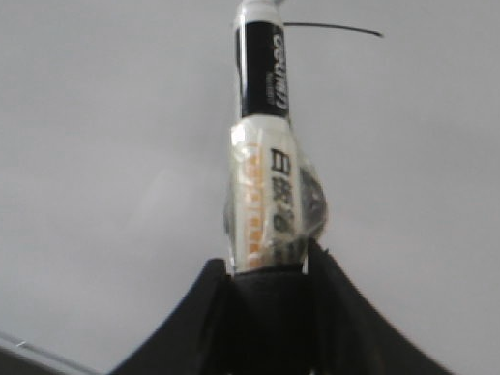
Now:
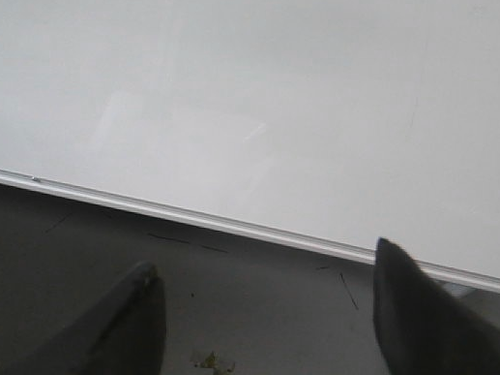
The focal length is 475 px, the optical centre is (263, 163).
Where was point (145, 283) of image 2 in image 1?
on the gripper
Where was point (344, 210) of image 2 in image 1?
out of view
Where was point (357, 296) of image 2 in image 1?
out of view
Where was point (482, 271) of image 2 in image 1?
out of view
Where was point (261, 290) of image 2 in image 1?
out of view
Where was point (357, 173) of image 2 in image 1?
out of view
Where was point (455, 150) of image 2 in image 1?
out of view
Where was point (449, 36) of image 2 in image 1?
out of view
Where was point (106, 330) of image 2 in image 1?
on the gripper
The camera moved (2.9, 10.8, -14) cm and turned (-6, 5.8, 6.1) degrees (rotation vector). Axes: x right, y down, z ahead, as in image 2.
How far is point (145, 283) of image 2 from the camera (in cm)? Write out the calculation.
In image 1: it moves with the camera, so can't triangulate
Depth by eye ≈ 9.9 cm
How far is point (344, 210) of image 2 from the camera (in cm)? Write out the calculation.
In image 1: out of view, so can't triangulate
Depth by eye ≈ 45.5 cm
